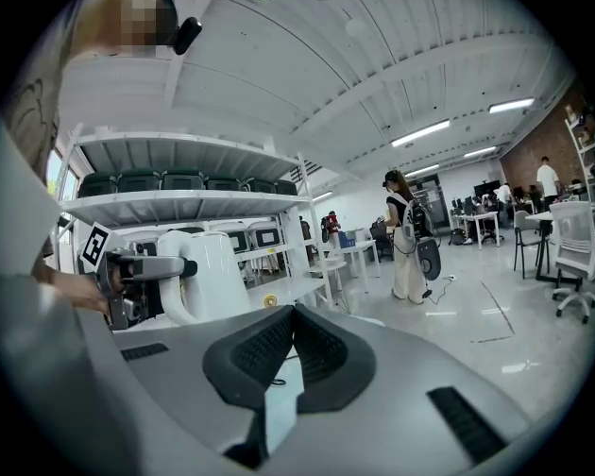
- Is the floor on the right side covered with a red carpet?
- No, the floor there is pale and shiny.
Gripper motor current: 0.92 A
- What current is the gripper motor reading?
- 0.92 A
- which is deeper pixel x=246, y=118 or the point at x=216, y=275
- Pixel x=246, y=118.
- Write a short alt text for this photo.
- A fisheye view past dark gripper jaws shows white shelves, people and desks in a large bright room.
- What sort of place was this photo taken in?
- A large indoor workspace or lab
